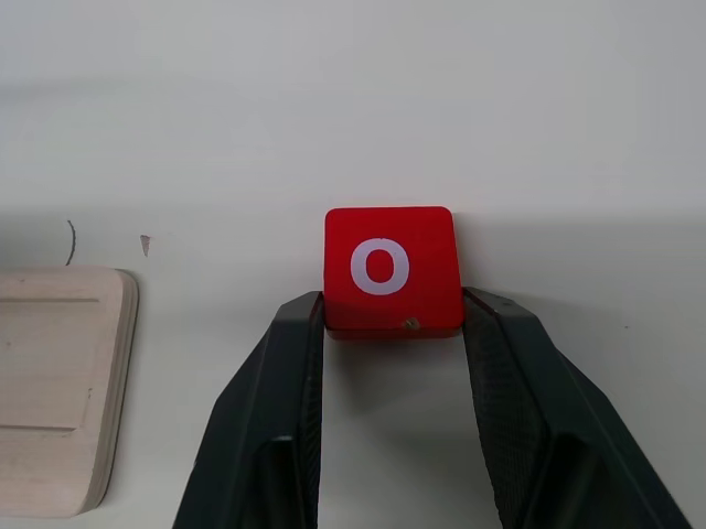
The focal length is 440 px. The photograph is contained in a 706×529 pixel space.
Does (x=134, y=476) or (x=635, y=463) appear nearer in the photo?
(x=635, y=463)

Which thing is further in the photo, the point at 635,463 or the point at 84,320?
the point at 84,320

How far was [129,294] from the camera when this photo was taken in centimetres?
11.9

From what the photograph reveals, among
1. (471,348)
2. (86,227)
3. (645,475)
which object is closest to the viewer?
(645,475)

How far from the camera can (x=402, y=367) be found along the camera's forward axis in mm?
110

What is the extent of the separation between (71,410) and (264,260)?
0.061 metres

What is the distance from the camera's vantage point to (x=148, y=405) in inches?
4.36

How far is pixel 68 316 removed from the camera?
117mm

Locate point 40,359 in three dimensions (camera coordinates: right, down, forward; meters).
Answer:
(-0.081, 0.026, 0.114)

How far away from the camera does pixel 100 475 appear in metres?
0.104

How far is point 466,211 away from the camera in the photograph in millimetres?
121

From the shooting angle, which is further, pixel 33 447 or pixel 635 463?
pixel 33 447

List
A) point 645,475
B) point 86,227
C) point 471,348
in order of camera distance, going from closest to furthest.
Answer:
1. point 645,475
2. point 471,348
3. point 86,227

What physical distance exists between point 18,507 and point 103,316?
0.047 m

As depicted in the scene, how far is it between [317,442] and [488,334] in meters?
0.036

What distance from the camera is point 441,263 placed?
98mm

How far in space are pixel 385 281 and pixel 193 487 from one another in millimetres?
56

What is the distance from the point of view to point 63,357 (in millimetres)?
113

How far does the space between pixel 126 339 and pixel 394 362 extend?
0.071m

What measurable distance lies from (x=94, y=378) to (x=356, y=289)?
7.2cm

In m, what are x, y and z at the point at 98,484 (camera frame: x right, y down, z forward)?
(-0.060, 0.053, 0.103)

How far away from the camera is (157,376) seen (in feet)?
0.371

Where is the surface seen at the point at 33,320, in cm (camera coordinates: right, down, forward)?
(-8.6, 1.6, 11.8)
